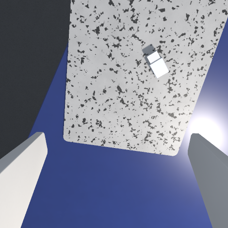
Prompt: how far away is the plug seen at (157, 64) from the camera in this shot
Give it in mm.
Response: I'd estimate 358 mm.

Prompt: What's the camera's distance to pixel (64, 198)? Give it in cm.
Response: It's 53.7 cm away.

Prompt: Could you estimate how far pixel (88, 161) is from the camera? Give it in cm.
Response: Estimated at 48.1 cm.

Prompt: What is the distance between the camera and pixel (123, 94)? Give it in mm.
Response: 401 mm or so.

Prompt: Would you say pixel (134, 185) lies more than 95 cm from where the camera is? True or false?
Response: false

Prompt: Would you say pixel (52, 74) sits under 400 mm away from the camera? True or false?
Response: false

